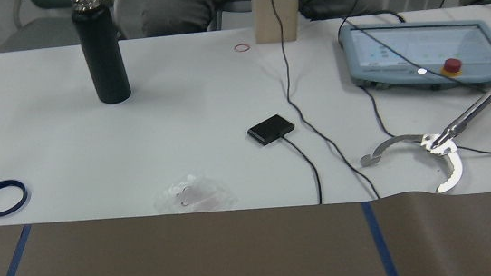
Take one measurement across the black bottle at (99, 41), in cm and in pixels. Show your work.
Actual size ≈ 6.6 cm
Edge pixels: (81, 47), (116, 36)
Size in pixels = √((116 - 81)² + (47 - 36)²) = 37 px
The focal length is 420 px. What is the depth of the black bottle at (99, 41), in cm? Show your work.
Depth = focal length × actual size / size in pixels = 420 × 6.6 / 37 = 74.9 cm
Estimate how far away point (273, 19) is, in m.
0.909
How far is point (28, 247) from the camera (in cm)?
49.5
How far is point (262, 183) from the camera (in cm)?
63.5
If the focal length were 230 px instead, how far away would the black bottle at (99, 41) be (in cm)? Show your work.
Depth = focal length × actual size / size in pixels = 230 × 6.6 / 37 = 41.0 cm
